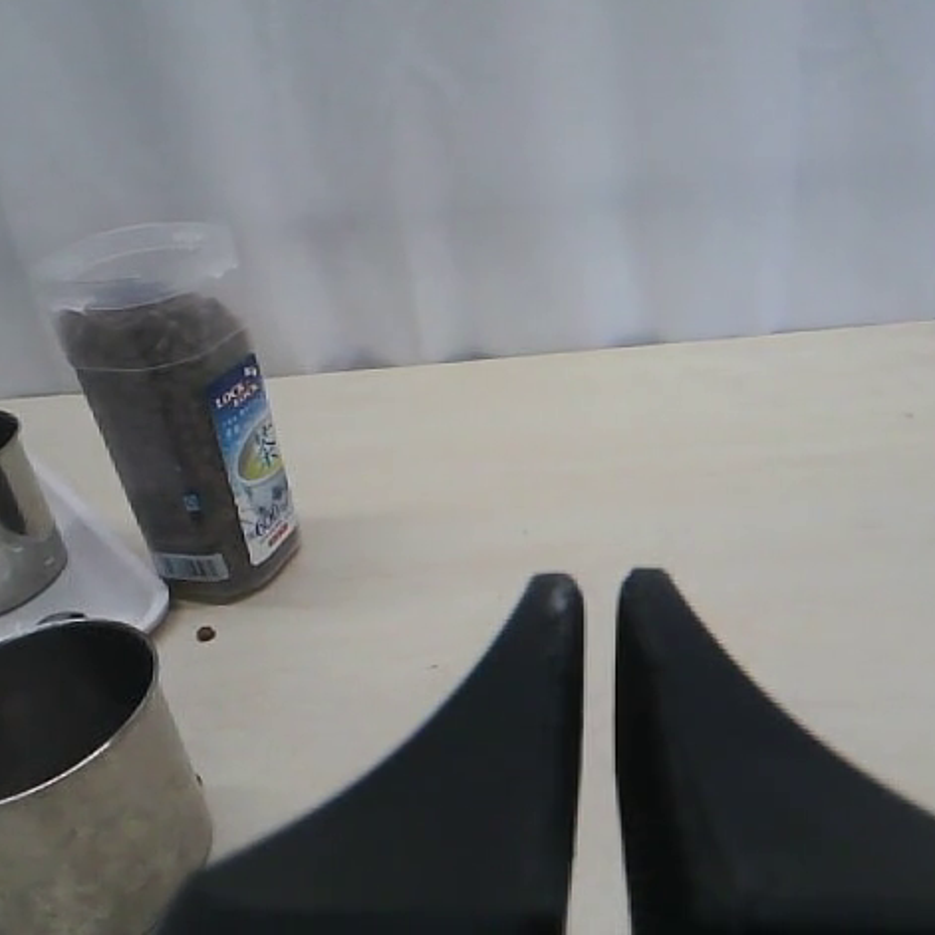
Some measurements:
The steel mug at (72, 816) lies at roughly 286 mm from the camera.
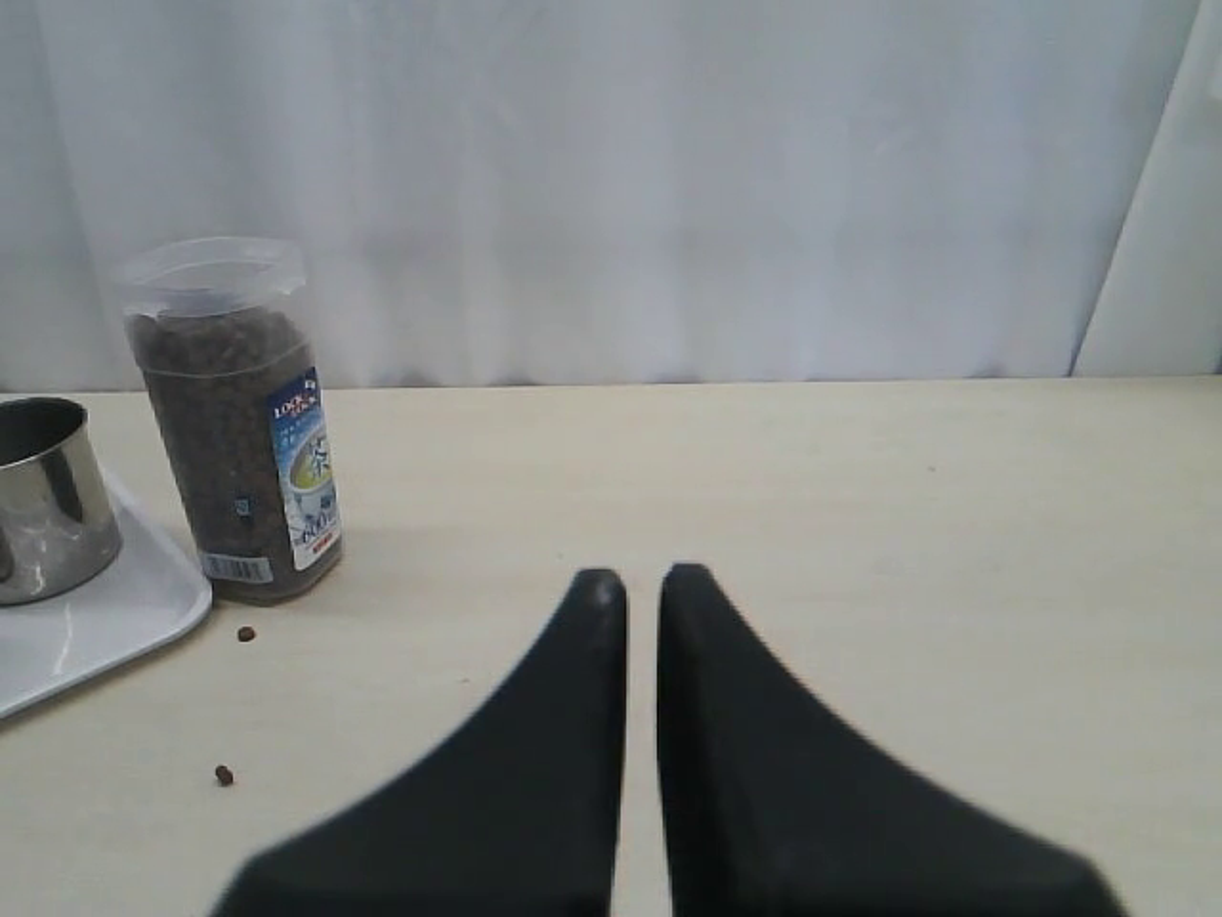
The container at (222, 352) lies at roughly 413 mm from the camera.
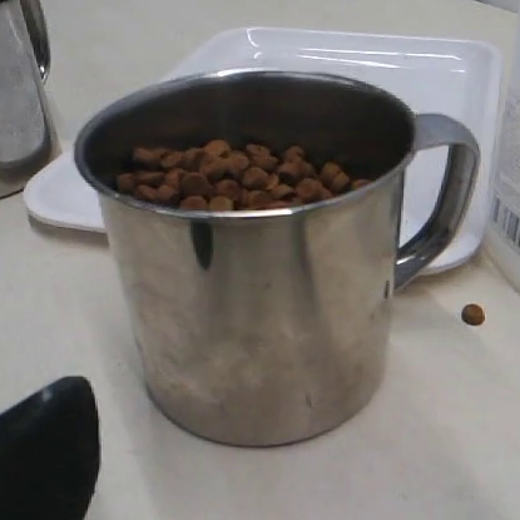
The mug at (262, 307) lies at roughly 141 mm from the camera.
